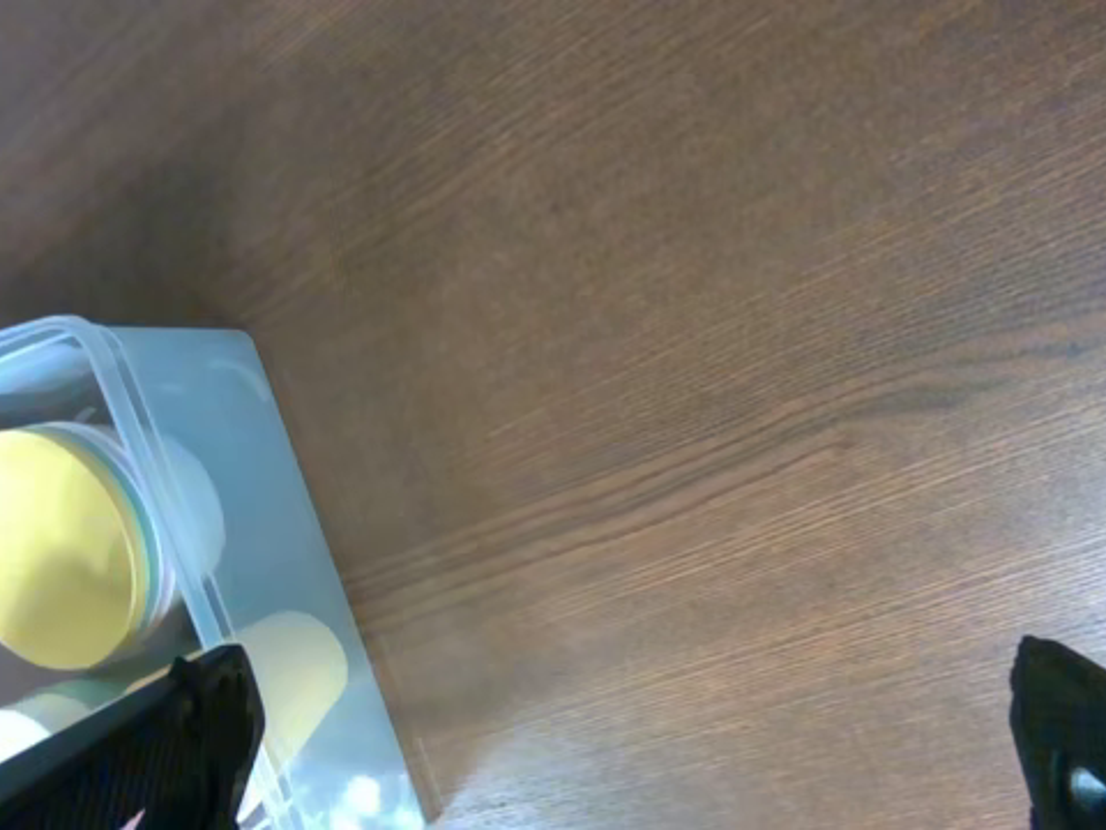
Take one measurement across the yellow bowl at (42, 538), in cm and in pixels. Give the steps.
True size ≈ 11.7 cm
Opposite edges: (9, 433), (83, 668)
Apparent size = √((83 - 9)² + (668 - 433)²) = 246 px
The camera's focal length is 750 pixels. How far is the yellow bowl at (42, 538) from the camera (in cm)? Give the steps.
Depth = focal length × true size / apparent size = 750 × 11.7 / 246 = 35.7 cm
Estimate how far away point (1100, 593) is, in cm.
29.3
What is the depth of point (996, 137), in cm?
27.7
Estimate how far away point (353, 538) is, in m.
0.388
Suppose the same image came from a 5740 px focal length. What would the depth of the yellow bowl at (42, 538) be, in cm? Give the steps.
Depth = focal length × true size / apparent size = 5740 × 11.7 / 246 = 273.0 cm
